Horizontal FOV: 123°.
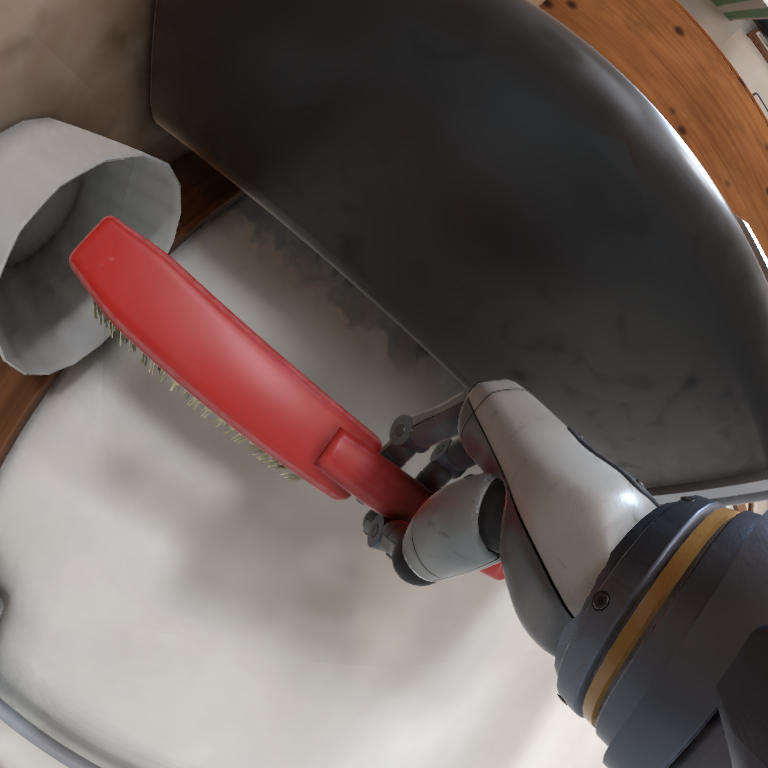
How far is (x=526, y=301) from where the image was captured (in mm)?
180

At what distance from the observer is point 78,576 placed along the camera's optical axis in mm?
171

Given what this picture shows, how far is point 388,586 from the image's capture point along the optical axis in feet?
0.90

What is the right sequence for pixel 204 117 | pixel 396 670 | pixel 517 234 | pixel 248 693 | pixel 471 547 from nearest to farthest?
pixel 471 547 → pixel 517 234 → pixel 204 117 → pixel 248 693 → pixel 396 670

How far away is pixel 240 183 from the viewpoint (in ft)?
0.72

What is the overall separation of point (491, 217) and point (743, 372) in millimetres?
159

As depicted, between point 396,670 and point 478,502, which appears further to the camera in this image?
point 396,670

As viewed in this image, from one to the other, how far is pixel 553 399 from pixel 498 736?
414mm

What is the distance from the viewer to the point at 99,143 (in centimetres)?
11.1

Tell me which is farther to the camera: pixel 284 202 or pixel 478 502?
pixel 284 202

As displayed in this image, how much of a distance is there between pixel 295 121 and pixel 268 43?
51mm

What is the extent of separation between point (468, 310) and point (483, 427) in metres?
0.11

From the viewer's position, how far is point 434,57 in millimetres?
101

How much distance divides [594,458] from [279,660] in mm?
280

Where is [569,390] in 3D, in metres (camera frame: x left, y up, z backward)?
(-0.120, -0.004, -0.211)

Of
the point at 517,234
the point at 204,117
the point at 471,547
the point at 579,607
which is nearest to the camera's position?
the point at 579,607

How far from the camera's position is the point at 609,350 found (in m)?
0.17

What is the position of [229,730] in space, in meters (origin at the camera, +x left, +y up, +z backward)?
(0.128, -0.288, -0.177)

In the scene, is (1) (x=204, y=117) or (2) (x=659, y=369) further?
(1) (x=204, y=117)

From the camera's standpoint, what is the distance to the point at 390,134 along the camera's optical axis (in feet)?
0.47

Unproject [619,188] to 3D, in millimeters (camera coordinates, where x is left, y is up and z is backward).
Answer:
(-94, 78, -107)

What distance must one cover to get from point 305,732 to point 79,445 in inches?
11.96

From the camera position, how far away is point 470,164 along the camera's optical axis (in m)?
0.14
